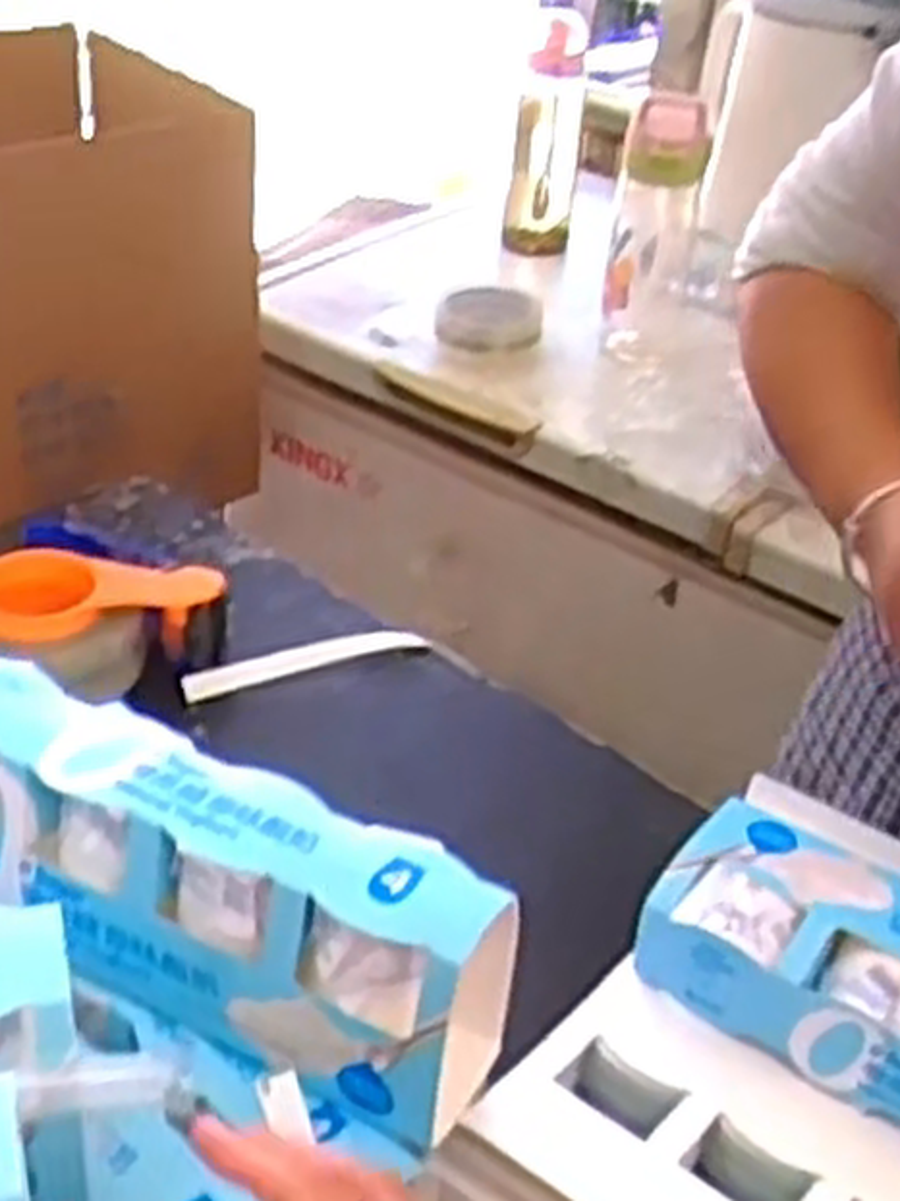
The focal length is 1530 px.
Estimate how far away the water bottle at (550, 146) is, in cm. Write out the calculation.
Opposite edges: (565, 7), (532, 256)
Real size ≈ 24.9 cm
Size in the image = √((565 - 532)² + (256 - 7)²) = 251 px
Distance from the camera = focal length × real size / size in the image = 1530 × 24.9 / 251 = 151.8 cm
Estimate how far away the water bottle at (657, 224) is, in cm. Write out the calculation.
Opposite edges: (677, 92), (630, 358)
Real size ≈ 23.7 cm
Size in the image = √((677 - 630)² + (358 - 92)²) = 270 px
Distance from the camera = focal length × real size / size in the image = 1530 × 23.7 / 270 = 134.3 cm
